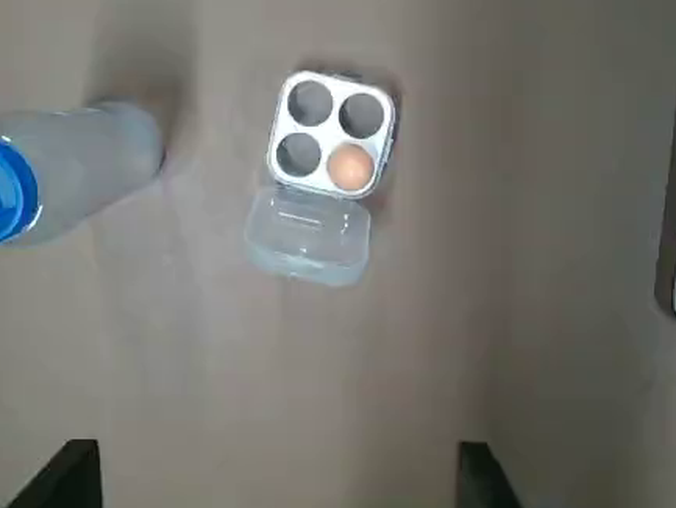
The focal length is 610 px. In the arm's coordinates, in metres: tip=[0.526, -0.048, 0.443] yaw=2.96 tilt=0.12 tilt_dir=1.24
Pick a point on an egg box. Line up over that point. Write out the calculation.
Egg box: pixel (328, 113)
Where the gripper would land: (321, 196)
Offset right in the image: about 0.007 m
Offset up in the image: about 0.077 m
Image right, in the arm's axes = (cos(yaw), sin(yaw)) = (cos(2.96), sin(2.96)) = (-0.984, 0.181)
Image up, in the arm's axes = (-sin(yaw), cos(yaw)) = (-0.181, -0.984)
Move = offset right * image right + offset up * image up = 0.007 * (-0.984, 0.181) + 0.077 * (-0.181, -0.984) = (-0.021, -0.075) m
Goal = tip + move = (0.526, -0.048) + (-0.021, -0.075) = (0.505, -0.123) m
Length of the move = sqrt((-0.021)^2 + (-0.075)^2) = 0.078 m
Lined up before the move (within 0.02 m)? 0.078 >= 0.02, so no
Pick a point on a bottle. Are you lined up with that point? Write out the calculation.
Bottle: pixel (22, 175)
Where the gripper would land: (321, 196)
Offset right in the image: about -0.172 m
Offset up in the image: about 0.047 m
Image right, in the arm's axes = (cos(yaw), sin(yaw)) = (cos(2.96), sin(2.96)) = (-0.984, 0.181)
Image up, in the arm's axes = (-sin(yaw), cos(yaw)) = (-0.181, -0.984)
Move = offset right * image right + offset up * image up = -0.172 * (-0.984, 0.181) + 0.047 * (-0.181, -0.984) = (0.161, -0.077) m
Goal = tip + move = (0.526, -0.048) + (0.161, -0.077) = (0.687, -0.125) m
Length of the move = sqrt(0.161^2 + (-0.077)^2) = 0.178 m
Lined up (within 0.02 m)? 0.178 >= 0.02, so no
